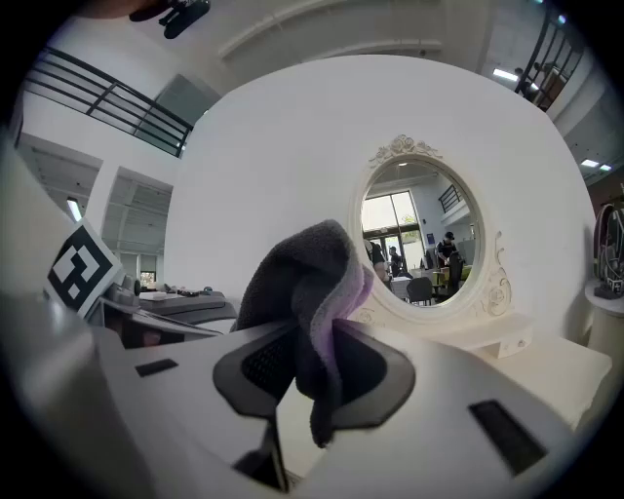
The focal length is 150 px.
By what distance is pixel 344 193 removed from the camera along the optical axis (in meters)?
0.58

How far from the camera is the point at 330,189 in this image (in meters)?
0.61

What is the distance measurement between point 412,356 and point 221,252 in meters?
0.99

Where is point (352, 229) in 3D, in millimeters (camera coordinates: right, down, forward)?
(133, -67, 513)

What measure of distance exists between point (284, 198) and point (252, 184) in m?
0.27

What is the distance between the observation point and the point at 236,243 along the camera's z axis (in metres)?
0.78

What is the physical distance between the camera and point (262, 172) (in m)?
0.76

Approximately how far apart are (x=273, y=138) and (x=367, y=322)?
1.07 metres

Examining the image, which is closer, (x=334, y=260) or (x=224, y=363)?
(x=224, y=363)

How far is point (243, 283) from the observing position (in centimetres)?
73.6

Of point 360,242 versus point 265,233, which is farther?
point 265,233

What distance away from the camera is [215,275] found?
2.709ft

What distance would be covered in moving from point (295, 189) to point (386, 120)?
55.7 cm

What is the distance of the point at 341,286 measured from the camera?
91 mm

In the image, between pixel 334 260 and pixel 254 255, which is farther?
pixel 254 255

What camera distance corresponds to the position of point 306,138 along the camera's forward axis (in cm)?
67.9

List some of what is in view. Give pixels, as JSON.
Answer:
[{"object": "cloth", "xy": [303, 287]}]

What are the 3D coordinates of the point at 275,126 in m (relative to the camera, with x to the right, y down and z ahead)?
(-0.257, -0.792, 0.779)
